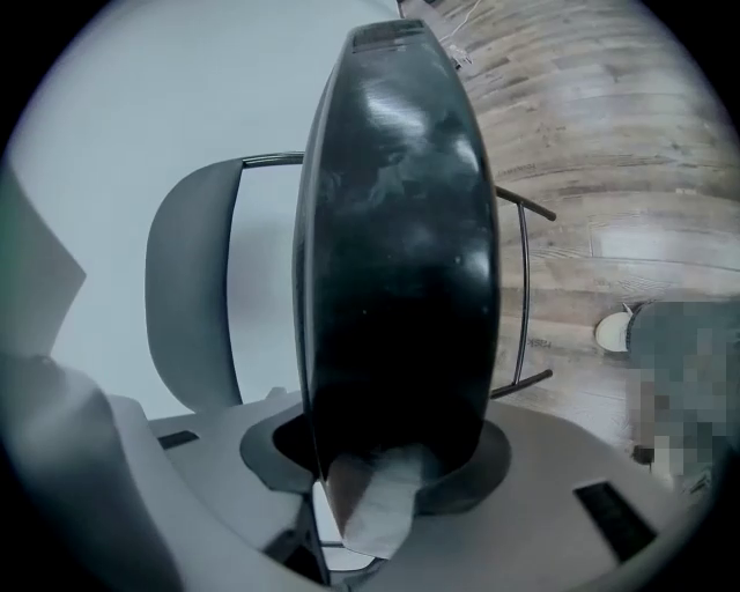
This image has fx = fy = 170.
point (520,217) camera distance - 17.5 in
